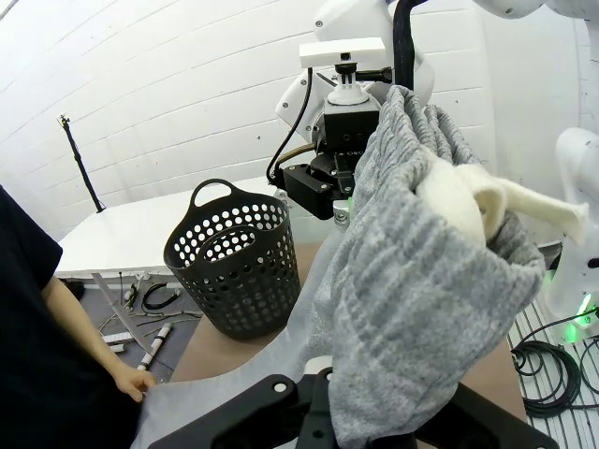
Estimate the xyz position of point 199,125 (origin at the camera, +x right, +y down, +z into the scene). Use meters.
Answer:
(-0.544, -0.571, 1.756)

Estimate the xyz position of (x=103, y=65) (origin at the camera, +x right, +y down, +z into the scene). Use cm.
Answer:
(-117.5, -98.4, 163.4)

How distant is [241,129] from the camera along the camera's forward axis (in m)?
1.736

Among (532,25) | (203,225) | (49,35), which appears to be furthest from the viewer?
(49,35)

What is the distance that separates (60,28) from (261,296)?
2.259 meters

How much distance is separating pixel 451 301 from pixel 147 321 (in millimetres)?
2314

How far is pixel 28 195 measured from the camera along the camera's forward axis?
2.247m

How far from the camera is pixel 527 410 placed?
0.424m

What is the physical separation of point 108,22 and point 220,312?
6.289 ft

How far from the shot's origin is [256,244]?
495mm

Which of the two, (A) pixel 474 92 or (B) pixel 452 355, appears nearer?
(B) pixel 452 355

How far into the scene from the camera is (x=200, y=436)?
0.250ft

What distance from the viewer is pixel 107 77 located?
1669 mm

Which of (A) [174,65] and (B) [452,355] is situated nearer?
(B) [452,355]

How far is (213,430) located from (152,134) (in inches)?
80.05

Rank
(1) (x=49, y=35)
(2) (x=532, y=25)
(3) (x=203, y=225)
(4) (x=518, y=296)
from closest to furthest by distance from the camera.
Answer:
(4) (x=518, y=296) → (3) (x=203, y=225) → (2) (x=532, y=25) → (1) (x=49, y=35)

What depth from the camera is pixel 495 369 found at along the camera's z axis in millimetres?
416

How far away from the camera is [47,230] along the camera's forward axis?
2.425 m

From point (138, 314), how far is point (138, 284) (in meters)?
0.375

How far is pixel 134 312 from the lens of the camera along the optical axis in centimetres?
214.3

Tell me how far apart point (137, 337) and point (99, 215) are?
657mm

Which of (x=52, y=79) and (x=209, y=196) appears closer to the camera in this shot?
(x=209, y=196)

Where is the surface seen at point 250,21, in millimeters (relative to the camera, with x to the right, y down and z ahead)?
(-240, -1041, 1460)
